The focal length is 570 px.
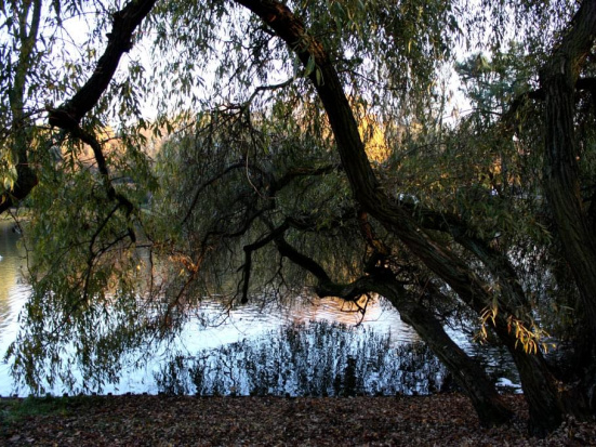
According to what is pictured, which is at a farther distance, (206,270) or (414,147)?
(206,270)

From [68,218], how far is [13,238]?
18.8m

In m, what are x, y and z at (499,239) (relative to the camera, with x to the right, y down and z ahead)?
(1.58, 0.13, 4.47)

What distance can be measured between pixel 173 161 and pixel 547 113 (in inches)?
136

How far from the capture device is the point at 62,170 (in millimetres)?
4371

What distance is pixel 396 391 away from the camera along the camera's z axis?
7261 mm

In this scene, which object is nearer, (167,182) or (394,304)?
(394,304)

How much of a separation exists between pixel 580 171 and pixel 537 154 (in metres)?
0.78

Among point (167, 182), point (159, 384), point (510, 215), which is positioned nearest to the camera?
point (510, 215)

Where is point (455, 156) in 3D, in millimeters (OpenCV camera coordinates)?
(1207, -513, 4343)

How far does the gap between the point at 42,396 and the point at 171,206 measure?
2708 mm

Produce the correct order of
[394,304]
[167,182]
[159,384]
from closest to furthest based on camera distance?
[394,304]
[167,182]
[159,384]

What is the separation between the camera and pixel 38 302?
5.52m

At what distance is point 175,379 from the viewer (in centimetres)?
763

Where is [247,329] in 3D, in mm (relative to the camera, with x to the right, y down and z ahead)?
(-849, 1773, 9541)

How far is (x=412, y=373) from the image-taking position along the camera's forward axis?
776 centimetres

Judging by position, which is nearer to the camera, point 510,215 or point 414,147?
point 510,215

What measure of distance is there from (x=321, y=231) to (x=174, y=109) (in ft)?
6.10

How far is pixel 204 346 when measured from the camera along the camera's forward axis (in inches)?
346

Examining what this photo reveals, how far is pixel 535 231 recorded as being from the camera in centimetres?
391

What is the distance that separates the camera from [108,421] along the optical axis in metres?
5.43

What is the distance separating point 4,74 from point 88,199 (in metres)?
1.80

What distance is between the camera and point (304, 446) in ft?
14.5
